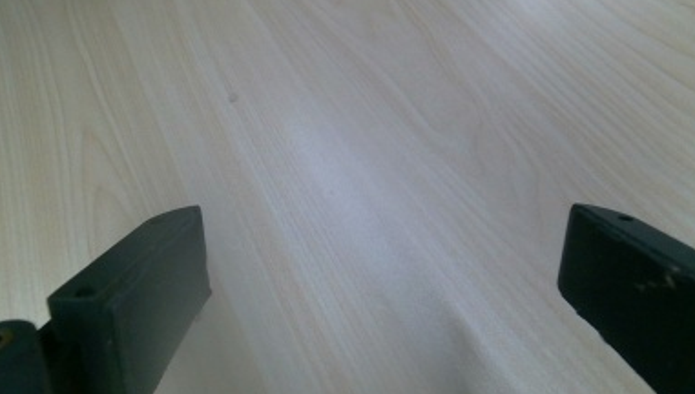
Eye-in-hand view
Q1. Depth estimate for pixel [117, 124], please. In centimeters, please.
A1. approx. 21.6 centimeters

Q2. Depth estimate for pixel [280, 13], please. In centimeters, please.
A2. approx. 24.8 centimeters

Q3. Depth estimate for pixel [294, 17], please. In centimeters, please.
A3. approx. 24.5 centimeters

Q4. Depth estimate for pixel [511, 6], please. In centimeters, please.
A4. approx. 23.5 centimeters

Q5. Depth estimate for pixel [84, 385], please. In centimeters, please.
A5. approx. 6.1 centimeters

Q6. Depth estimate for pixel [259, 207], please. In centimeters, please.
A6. approx. 18.6 centimeters

